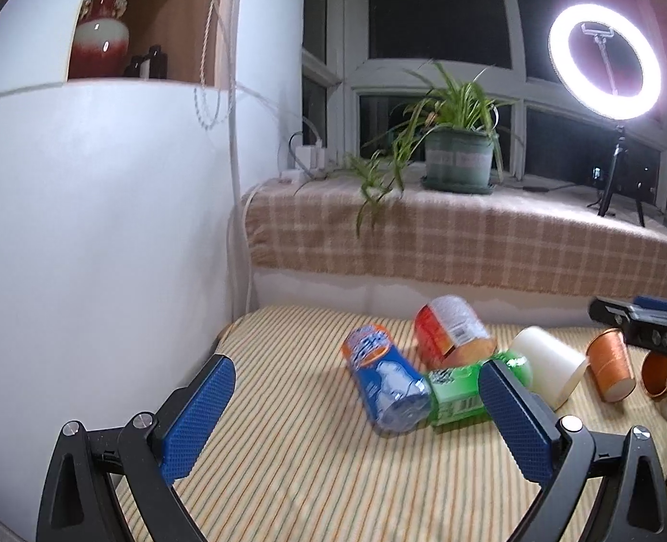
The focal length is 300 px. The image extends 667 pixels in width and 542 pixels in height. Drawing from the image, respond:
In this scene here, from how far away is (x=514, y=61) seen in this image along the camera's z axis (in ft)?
2.538

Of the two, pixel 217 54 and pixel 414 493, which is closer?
pixel 414 493

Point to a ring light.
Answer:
[604, 69]

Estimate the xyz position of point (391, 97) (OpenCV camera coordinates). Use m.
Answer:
(0.227, -0.712, 1.042)

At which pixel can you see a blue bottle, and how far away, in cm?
[383,379], 27.0 cm

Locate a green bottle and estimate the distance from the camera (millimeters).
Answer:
[462,390], 251 millimeters

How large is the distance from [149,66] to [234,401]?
1.855 ft

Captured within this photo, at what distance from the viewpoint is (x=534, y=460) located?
0.185 feet

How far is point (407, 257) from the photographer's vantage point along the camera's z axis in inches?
17.89

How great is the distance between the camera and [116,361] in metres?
0.276

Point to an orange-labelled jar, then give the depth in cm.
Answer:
[451, 333], 30.8 cm

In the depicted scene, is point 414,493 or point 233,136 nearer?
point 414,493

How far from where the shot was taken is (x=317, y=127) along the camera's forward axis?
3.309 ft

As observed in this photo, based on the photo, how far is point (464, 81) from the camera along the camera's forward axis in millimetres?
880

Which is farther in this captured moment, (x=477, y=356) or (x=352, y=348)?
(x=352, y=348)

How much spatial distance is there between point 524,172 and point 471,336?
101.9 cm

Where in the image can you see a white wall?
(89,261)

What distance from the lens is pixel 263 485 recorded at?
0.215 metres

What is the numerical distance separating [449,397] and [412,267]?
0.808 ft

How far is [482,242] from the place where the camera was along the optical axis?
41.0 centimetres

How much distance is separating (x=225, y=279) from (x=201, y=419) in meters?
0.450

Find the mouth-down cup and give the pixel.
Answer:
(610, 364)

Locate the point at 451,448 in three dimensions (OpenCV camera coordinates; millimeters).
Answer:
(116, 179, 241)
